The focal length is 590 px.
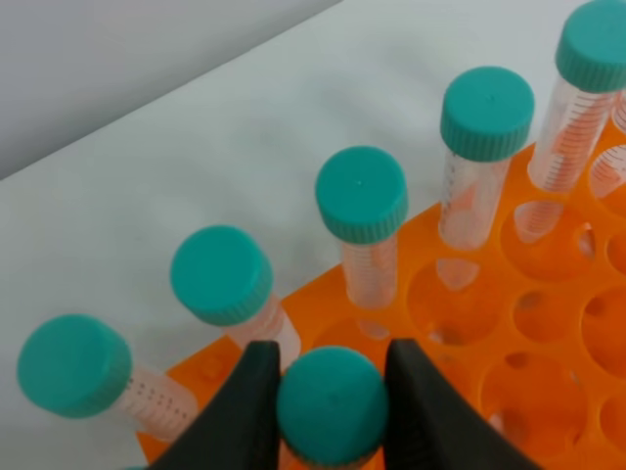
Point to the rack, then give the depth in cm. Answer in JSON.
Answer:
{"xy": [549, 333], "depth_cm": 17.8}

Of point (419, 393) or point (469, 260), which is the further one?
point (469, 260)

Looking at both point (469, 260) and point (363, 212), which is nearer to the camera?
point (363, 212)

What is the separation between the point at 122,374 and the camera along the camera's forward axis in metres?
0.119

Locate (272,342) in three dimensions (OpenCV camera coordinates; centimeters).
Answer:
(-0.9, 2.1, 12.0)

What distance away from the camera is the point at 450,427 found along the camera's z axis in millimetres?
87

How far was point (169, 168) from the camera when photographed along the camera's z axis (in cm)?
28.7

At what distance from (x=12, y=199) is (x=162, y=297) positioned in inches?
3.91

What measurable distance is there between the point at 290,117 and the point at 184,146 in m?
0.054

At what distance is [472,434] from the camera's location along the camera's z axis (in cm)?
8.6

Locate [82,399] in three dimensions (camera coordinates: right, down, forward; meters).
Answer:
(-0.044, 0.030, 0.111)

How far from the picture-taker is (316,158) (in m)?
0.280

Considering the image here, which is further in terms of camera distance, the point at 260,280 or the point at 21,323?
the point at 21,323

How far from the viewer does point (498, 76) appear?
14.0 cm

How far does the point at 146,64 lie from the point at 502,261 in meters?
0.209

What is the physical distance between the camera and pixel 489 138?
136 millimetres

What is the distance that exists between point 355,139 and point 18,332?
0.171 metres

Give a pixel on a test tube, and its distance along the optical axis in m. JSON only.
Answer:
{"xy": [334, 412], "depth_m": 0.106}

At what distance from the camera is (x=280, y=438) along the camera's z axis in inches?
4.62
